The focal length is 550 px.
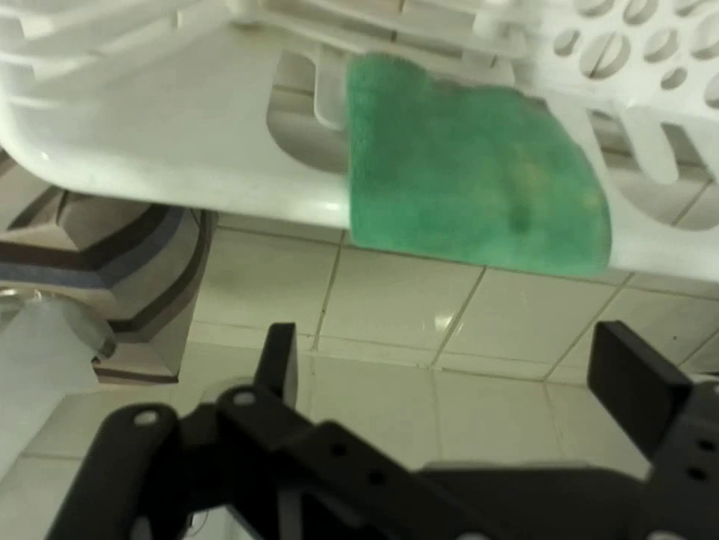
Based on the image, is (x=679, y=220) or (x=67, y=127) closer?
(x=67, y=127)

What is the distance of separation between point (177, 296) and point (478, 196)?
0.168 metres

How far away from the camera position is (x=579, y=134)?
27.3 centimetres

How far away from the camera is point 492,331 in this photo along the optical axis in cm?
46.3

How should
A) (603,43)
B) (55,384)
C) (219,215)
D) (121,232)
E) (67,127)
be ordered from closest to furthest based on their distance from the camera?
(67,127), (55,384), (121,232), (603,43), (219,215)

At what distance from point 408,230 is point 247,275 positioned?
0.730 feet

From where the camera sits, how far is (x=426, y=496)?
78 mm

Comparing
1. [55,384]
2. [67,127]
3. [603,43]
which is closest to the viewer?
[67,127]

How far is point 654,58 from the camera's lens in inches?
11.17

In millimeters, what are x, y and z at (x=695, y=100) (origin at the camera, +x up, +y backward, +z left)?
(90, -299, -179)

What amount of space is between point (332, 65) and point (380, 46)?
1.02 inches

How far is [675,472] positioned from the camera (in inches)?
3.39

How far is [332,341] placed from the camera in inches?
18.56

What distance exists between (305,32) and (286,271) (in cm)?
19.0

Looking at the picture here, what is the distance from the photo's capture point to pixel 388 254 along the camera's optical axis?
401 mm

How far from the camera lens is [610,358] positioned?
151 mm

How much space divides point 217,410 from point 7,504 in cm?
34.1

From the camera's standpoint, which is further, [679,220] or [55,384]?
[679,220]

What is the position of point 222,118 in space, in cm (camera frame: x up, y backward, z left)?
(6.1, -22.3, 5.6)

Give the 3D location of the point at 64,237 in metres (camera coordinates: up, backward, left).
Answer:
(0.012, -0.208, 0.113)

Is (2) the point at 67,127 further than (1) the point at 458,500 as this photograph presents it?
Yes

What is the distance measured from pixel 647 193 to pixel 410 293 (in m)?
0.198

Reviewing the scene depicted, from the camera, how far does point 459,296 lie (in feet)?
1.415
